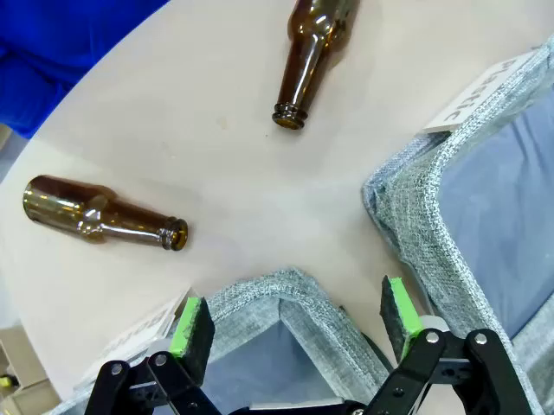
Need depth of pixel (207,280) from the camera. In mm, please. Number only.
265
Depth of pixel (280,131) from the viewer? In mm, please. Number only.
267
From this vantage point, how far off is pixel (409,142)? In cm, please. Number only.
24.6
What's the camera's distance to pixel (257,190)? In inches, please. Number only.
10.4
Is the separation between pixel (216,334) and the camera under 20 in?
Yes
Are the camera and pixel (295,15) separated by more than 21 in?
No
